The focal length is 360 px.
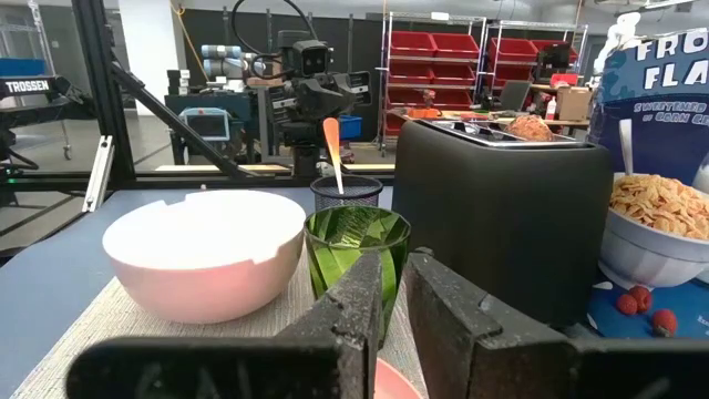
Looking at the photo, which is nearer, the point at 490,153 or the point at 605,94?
the point at 490,153

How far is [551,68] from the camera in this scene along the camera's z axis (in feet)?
12.712

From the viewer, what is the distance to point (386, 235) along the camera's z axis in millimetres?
329

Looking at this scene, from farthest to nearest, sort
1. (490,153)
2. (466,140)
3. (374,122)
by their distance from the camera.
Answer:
(374,122), (466,140), (490,153)

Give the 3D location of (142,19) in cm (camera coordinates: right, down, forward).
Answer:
(-239.0, -204.3, 395.4)

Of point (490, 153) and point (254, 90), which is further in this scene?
point (254, 90)

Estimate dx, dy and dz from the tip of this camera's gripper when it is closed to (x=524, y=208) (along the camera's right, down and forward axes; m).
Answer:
(0.120, -0.013, 0.165)

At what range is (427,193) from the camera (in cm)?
35.9

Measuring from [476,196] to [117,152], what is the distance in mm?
677

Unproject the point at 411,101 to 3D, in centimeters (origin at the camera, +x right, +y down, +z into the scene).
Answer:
(58.8, -104.8, 372.9)

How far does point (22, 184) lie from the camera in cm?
67.8

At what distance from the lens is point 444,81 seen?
12.040ft

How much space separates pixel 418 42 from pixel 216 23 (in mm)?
2131

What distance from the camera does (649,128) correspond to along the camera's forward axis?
289mm

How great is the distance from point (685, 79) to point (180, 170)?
31.48 inches

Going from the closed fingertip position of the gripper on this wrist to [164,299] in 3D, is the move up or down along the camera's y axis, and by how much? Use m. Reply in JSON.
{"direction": "down", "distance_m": 0.059}

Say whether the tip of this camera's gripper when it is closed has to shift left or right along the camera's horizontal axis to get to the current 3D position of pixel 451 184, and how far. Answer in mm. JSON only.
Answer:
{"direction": "right", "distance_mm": 73}

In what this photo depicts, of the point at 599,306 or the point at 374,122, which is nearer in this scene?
the point at 599,306

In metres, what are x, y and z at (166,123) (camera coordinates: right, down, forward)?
(-0.354, -0.146, 0.664)

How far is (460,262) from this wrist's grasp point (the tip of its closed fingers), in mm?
212

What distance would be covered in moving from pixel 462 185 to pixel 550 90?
3.756m

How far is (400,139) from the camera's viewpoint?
0.445 m

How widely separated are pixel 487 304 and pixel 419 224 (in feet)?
1.029

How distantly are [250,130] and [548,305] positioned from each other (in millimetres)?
2747

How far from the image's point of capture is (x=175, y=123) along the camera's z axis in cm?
67.0

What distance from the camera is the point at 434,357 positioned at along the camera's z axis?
0.078 m

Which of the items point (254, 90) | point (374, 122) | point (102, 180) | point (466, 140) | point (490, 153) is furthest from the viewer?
point (374, 122)
